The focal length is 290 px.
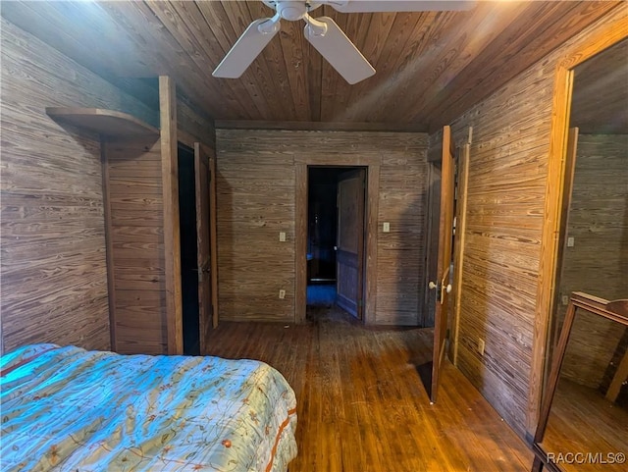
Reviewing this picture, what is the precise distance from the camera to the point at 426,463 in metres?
1.68

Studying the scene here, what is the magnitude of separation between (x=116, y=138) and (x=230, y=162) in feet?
4.93

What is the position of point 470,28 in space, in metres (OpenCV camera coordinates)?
(0.86, -1.14, 1.58)

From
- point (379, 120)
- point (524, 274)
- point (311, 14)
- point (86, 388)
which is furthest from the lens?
point (379, 120)

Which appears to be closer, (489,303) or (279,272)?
(489,303)

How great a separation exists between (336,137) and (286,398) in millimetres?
2918

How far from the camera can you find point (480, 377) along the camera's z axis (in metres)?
2.34

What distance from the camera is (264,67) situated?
6.79 feet

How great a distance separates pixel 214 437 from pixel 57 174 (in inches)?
70.9

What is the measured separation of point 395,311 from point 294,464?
7.86ft

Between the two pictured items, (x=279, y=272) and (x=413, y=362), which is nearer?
(x=413, y=362)

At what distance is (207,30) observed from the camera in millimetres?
1626

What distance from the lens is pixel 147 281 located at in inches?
89.8

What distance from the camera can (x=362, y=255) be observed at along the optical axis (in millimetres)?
3842

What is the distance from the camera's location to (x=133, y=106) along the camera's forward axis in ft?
8.00

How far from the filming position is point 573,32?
1.53 metres

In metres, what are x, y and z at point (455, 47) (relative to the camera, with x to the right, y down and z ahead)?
(0.88, -1.17, 1.77)

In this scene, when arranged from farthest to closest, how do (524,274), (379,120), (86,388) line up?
(379,120) > (524,274) > (86,388)

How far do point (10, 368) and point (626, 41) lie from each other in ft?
10.9

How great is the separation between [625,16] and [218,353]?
11.9 ft

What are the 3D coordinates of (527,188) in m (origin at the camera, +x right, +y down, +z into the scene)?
(1.40, -0.31, 1.88)

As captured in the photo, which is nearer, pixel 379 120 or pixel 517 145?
pixel 517 145

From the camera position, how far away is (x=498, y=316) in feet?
7.00
